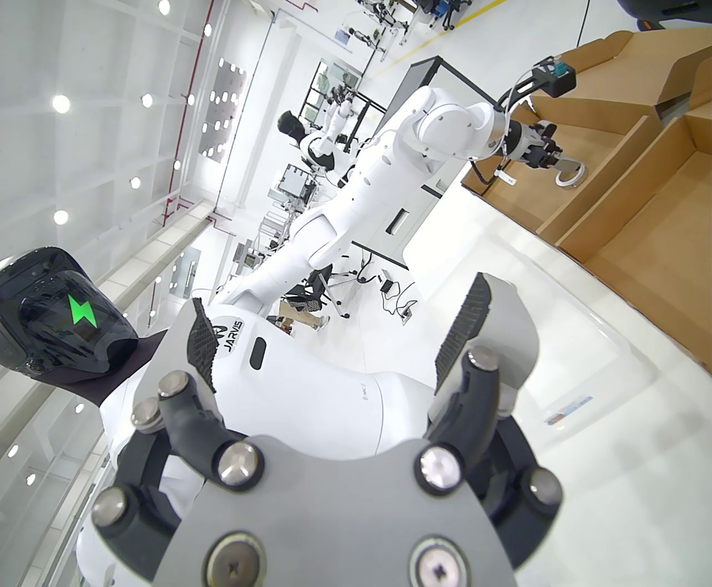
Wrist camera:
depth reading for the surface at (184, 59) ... 3.89 metres
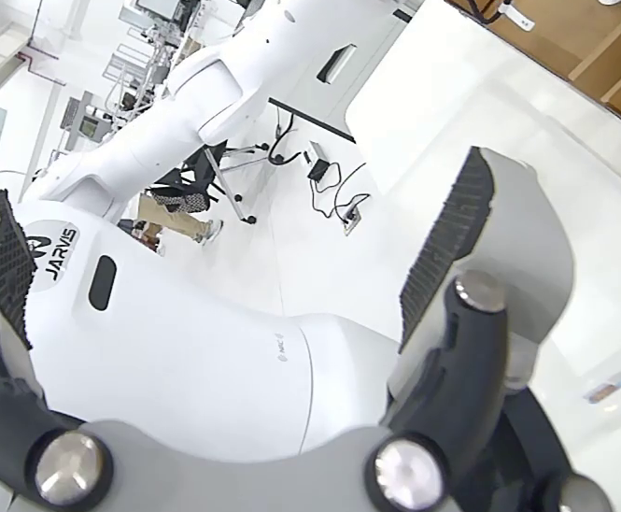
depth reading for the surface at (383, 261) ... 1.94 metres
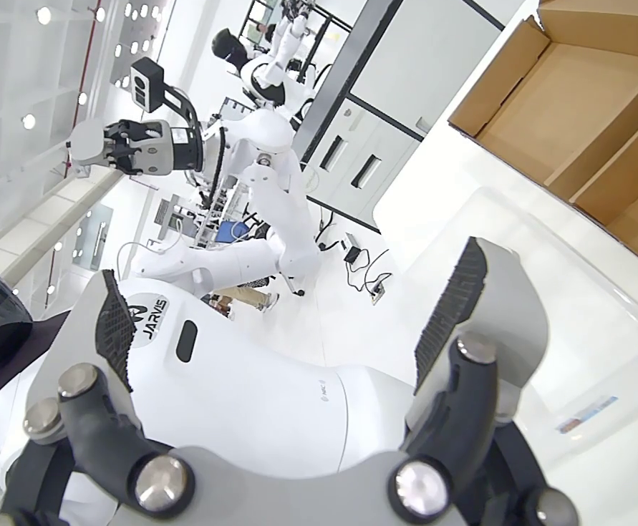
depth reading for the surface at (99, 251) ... 5.17 metres
